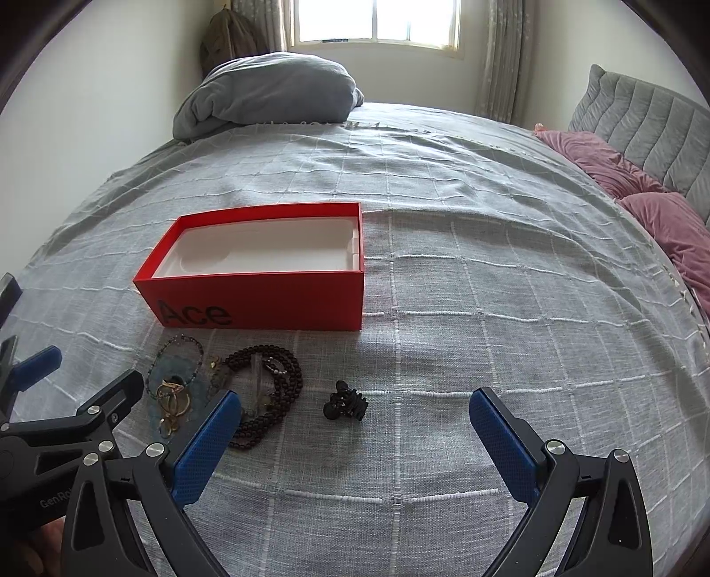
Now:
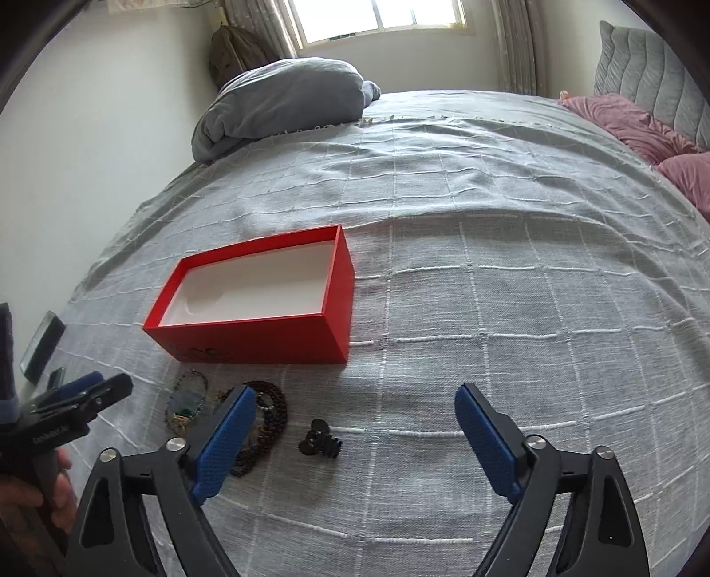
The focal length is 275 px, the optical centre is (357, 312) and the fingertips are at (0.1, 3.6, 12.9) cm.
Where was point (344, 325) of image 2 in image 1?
[361, 293]
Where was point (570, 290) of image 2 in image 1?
[546, 286]
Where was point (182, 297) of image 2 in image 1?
[176, 254]
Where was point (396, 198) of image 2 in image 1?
[390, 195]
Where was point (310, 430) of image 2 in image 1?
[335, 391]
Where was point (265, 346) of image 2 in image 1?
[282, 306]
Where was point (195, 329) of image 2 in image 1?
[201, 281]
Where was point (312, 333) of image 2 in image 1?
[343, 292]
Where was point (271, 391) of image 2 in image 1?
[282, 356]
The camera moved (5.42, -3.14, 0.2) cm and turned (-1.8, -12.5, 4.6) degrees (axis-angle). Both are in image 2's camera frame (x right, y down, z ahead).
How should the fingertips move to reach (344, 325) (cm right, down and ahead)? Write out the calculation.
Match in image 1: (361, 293)
Lens distortion: small
Without the rotation = (361, 293) rotated by (1.8, 12.5, -4.6) degrees = (420, 281)
Disparity in x = 420 - 344 = 76 px
Pixels from centre = 420 - 357 = 63 px
Depth = (focal length * move right - pixels from centre * move ahead) / disparity = (275 * 5.42 - 63 * 0.2) / 76 = (1490.5 - 12.6) / 76 = 1477.9 / 76 = 19.4 cm
Right of the camera = (x - centre x) * depth / focal length = (344 - 357) * 19.4 / 275 = -0.9 cm
Down from the camera = (y - centre y) * depth / focal length = (325 - 312) * 19.4 / 275 = 0.9 cm
Offset = (right, down, depth) - fingertips = (-0.9, 0.9, 19.4) - (0.1, 3.6, 12.9) = (-1.0, -2.7, 6.5) cm
Would closing now pinch that exact spot? no
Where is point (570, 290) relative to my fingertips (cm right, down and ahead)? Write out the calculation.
Match in image 1: (546, 286)
Lens distortion: large, but it has little effect on this depth
Without the rotation = (546, 286) rotated by (1.8, 12.5, -4.6) degrees = (649, 250)
Disparity in x = 649 - 570 = 79 px
Pixels from centre = 649 - 357 = 292 px
Depth = (focal length * move right - pixels from centre * move ahead) / disparity = (275 * 5.42 - 292 * 0.2) / 79 = (1490.5 - 58.4) / 79 = 1432.1 / 79 = 18.1 cm
Right of the camera ≈ 18.2 cm
Down from the camera ≈ -1.9 cm
Offset = (right, down, depth) - fingertips = (18.2, -1.9, 18.1) - (0.1, 3.6, 12.9) = (18.1, -5.5, 5.2) cm
Would closing now pinch that exact spot? no
